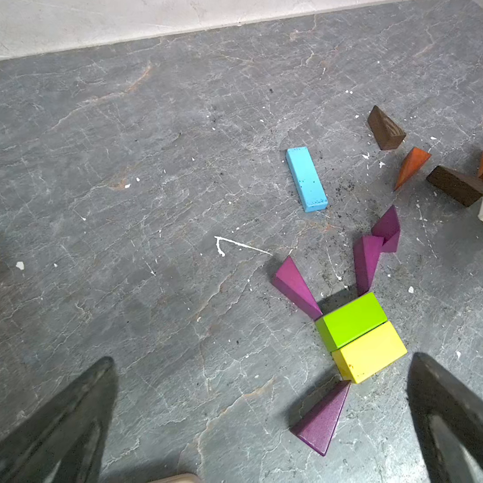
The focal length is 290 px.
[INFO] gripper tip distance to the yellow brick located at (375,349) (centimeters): 21.6
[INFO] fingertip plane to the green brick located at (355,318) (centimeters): 14.5
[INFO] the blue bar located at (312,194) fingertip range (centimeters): 28.2
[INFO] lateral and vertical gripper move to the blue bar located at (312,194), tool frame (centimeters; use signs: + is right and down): 6.2, 6.0
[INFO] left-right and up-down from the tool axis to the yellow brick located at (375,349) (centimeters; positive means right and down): 10.5, 14.2
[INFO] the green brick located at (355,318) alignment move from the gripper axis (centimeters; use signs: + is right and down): 9.0, 12.6
